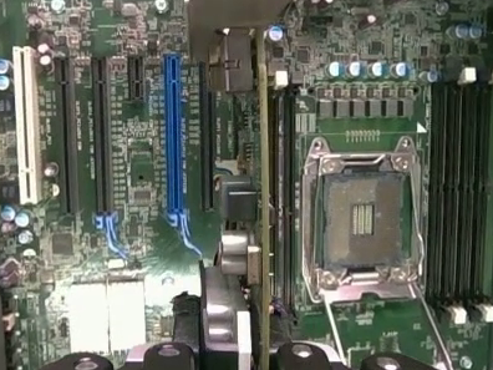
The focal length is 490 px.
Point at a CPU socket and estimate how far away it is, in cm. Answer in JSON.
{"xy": [361, 217], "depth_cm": 30.3}
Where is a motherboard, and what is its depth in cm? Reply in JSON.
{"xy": [128, 181], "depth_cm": 28.7}
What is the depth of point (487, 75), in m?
0.29
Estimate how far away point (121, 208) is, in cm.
28.8
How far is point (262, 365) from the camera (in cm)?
11.3
